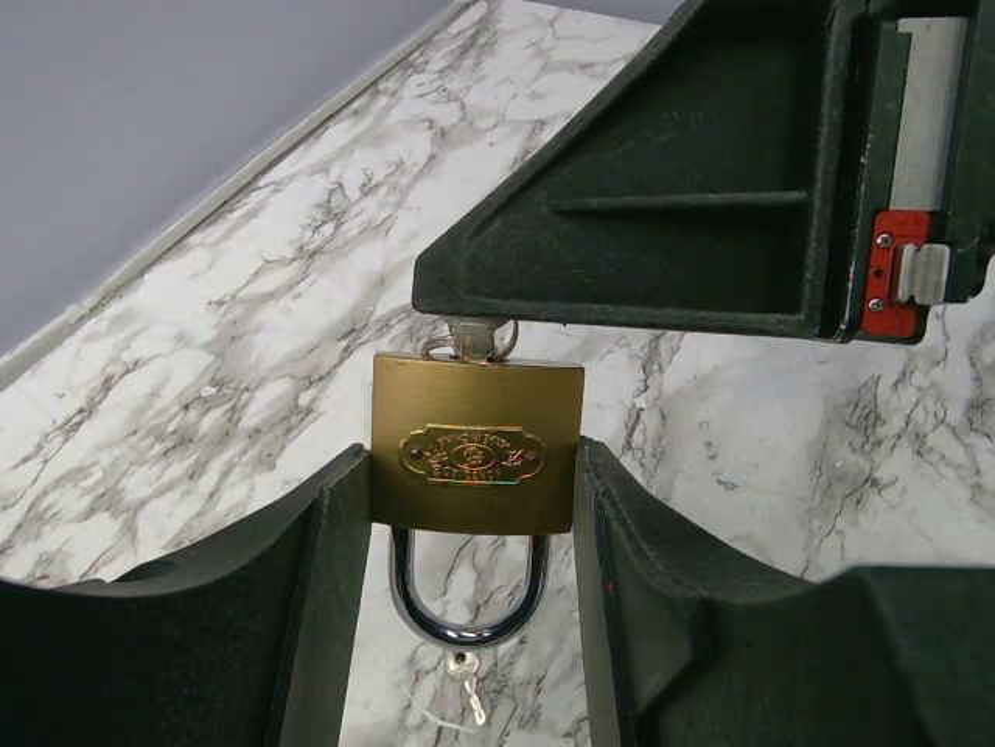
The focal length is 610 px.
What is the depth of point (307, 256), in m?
0.468
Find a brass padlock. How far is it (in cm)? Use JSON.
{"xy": [474, 434], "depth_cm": 13.5}
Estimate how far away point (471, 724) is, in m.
0.273
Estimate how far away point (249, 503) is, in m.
0.354
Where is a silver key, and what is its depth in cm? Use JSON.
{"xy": [460, 669], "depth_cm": 28.6}
